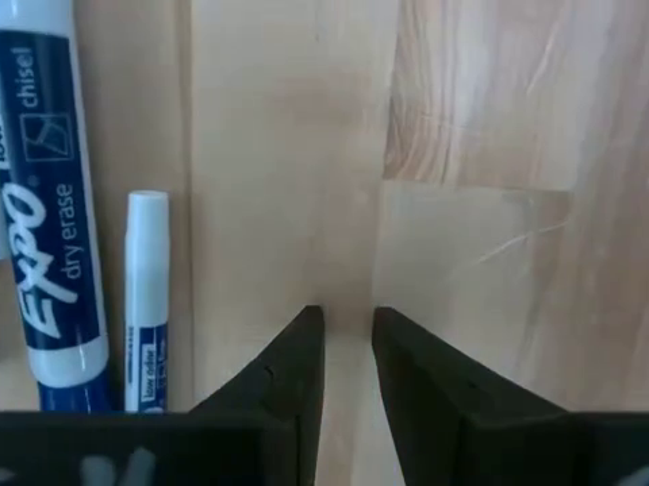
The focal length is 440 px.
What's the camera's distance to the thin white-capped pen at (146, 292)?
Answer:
Approximately 9.6 cm.
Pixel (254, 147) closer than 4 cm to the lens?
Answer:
no
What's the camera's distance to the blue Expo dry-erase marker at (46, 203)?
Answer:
About 8.3 cm.
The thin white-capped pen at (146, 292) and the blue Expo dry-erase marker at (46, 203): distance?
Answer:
I'd say 2.7 cm.
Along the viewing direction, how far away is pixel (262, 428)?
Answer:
That's 3.6 cm.
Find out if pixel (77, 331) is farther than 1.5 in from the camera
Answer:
yes
